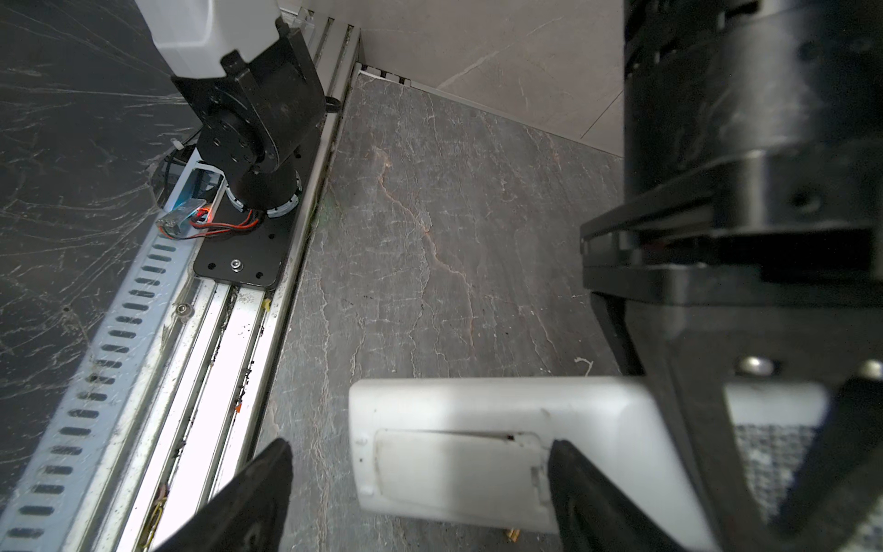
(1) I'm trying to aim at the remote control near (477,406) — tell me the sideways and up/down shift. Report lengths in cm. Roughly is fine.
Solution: Shift 2 cm right and 0 cm up.
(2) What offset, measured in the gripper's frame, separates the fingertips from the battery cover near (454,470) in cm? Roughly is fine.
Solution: Estimate: 1 cm right, 2 cm down and 1 cm forward.
